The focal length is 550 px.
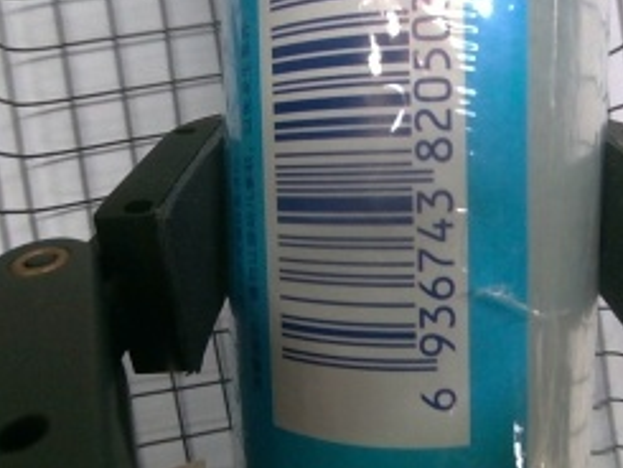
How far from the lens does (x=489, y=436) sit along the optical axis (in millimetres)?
76

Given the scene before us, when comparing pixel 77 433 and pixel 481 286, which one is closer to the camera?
pixel 77 433

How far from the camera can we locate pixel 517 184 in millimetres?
73

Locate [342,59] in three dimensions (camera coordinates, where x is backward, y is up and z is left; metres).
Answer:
(-0.072, 0.023, -0.004)

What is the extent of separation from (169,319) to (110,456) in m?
0.031

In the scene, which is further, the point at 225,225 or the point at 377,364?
the point at 225,225

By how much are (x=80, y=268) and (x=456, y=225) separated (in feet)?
0.162

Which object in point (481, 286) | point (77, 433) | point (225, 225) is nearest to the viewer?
point (77, 433)

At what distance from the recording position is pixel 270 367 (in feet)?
0.283

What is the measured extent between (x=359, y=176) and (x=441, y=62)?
0.061 feet

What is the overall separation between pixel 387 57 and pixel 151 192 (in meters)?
0.039

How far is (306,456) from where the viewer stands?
0.272 ft

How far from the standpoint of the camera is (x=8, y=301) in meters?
0.070

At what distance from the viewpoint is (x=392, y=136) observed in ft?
0.237

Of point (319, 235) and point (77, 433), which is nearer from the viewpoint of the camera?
point (77, 433)

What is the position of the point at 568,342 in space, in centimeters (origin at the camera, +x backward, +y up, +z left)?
(-8.2, -1.7, -4.0)

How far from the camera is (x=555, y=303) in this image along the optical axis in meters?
0.079

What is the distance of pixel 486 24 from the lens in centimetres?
6.7

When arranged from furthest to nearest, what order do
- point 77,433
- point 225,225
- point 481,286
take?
1. point 225,225
2. point 481,286
3. point 77,433

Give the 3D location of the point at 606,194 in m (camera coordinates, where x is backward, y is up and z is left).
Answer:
(-0.091, 0.007, -0.052)

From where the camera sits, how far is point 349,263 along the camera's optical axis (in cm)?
7.7

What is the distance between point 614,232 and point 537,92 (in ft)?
0.118

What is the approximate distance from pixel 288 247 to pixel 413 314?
21 millimetres
